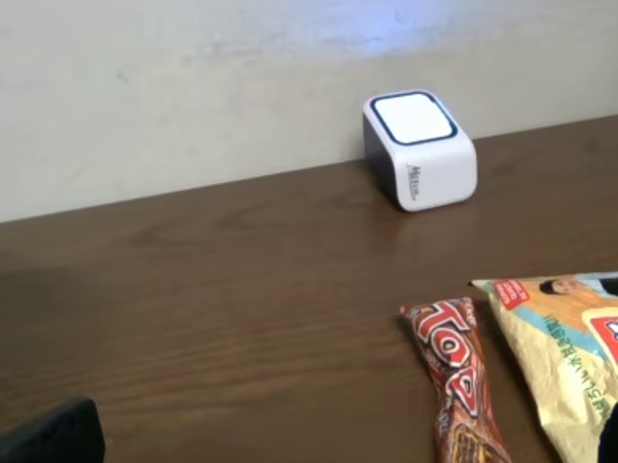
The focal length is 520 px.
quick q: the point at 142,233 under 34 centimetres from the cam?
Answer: nope
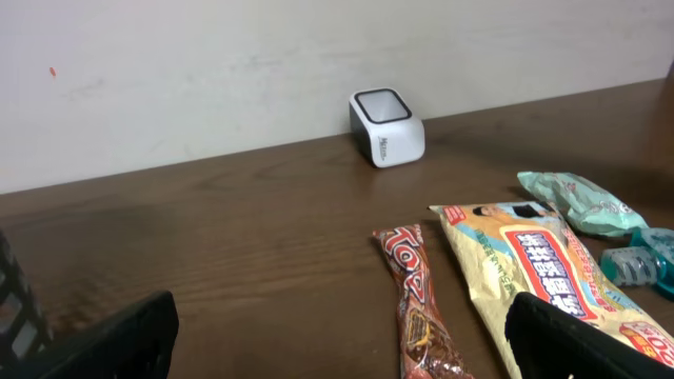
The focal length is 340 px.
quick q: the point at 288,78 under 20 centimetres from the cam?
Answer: nope
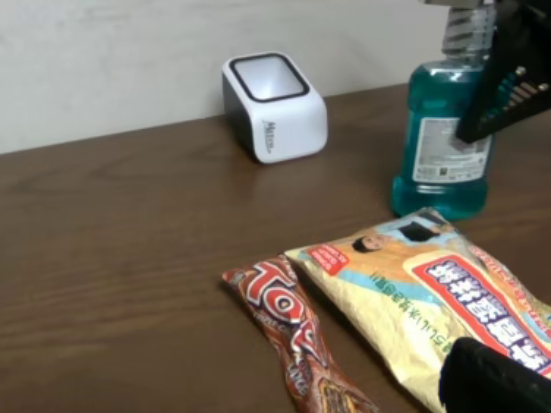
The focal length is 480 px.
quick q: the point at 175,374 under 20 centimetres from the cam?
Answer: nope
